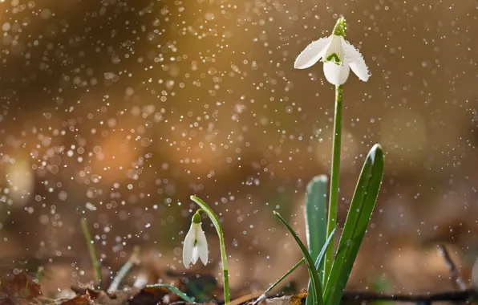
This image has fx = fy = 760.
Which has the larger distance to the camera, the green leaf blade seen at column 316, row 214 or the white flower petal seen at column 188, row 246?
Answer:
The green leaf blade, it's more distant.
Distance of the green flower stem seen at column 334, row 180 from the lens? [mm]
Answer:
Close to 345 mm.
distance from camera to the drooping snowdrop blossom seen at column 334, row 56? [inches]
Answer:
It's 13.2 in away.
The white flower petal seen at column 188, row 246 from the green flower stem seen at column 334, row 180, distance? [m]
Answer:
Roughly 0.073 m in a straight line.
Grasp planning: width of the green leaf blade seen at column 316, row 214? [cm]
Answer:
That'd be about 1.1 cm.
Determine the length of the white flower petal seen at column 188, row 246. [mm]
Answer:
Estimated 20 mm.
